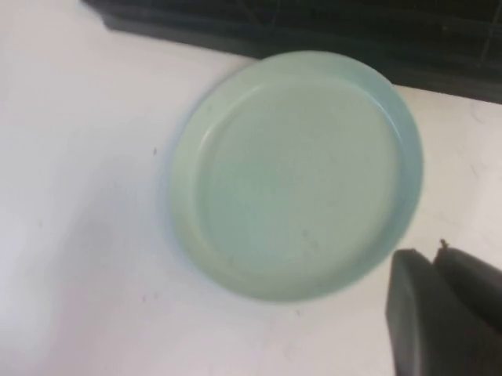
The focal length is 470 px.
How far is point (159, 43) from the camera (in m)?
0.450
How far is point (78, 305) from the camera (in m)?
0.409
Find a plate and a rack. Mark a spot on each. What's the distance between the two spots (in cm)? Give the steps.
Plate: at (295, 177), depth ~ 35.6 cm
Rack: at (314, 23), depth ~ 34.6 cm
Offset across the image ~ 11.2 cm
Depth offset = 35.6 - 34.6 = 1.0 cm
Total distance = sqrt(offset across the image**2 + depth offset**2) = sqrt(11.2**2 + 1.0**2) = 11.2 cm
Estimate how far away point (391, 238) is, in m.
0.317
